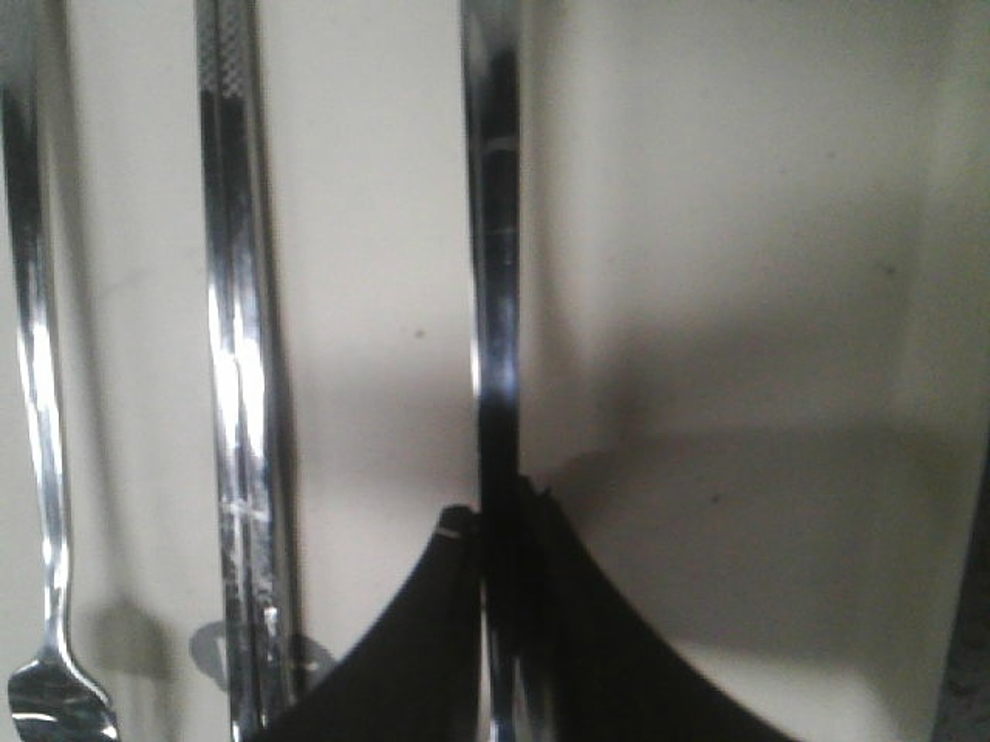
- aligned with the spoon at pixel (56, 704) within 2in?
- No.
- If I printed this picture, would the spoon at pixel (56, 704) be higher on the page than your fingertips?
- No.
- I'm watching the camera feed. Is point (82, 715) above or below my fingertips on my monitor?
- Below.
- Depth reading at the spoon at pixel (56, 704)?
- 5.7in.
